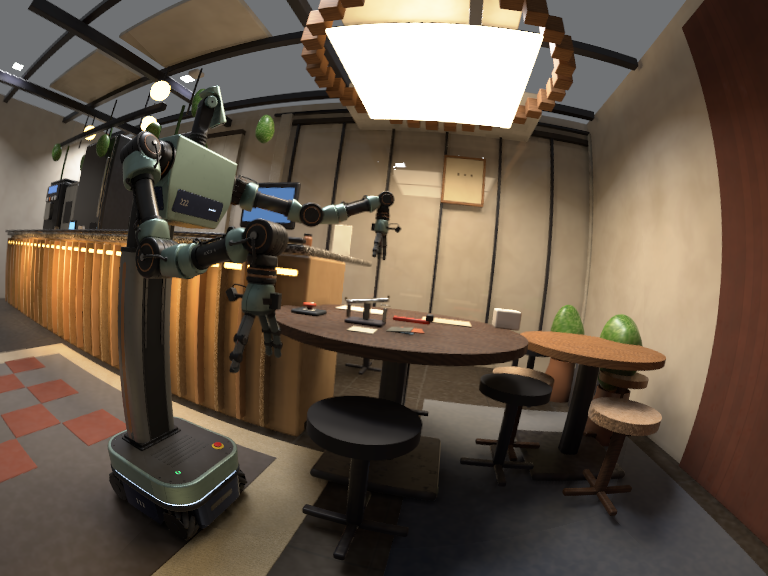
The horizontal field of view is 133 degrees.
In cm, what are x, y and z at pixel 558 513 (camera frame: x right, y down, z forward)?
(78.7, 101.7, 110.7)

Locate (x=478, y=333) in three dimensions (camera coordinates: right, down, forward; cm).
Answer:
(42.4, 20.4, 143.8)

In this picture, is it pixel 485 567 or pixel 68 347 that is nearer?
pixel 485 567

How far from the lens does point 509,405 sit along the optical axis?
144.3cm

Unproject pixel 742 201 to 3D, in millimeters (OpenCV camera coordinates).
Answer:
(2019, -487, 1025)

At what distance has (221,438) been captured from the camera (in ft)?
3.676

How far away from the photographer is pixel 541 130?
3597mm

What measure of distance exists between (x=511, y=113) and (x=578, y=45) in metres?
0.970

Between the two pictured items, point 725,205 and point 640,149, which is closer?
point 725,205

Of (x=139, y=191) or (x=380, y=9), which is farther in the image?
(x=380, y=9)

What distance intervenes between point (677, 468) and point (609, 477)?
85.2 cm

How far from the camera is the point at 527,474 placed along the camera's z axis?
146.9cm

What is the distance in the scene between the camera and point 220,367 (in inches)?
68.90

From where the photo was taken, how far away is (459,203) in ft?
12.229

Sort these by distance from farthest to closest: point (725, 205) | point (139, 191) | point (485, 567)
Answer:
point (725, 205) → point (485, 567) → point (139, 191)

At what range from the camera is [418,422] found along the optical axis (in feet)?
3.192

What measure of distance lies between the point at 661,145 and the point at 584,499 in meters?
2.658

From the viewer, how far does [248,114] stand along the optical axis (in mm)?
4348

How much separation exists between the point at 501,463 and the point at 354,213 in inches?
54.99

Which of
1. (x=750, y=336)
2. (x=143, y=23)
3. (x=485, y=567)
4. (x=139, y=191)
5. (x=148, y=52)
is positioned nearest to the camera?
(x=139, y=191)

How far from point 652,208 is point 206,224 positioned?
122.22 inches

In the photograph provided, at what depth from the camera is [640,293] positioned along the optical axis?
89.22 inches

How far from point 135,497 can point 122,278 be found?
77.8 centimetres
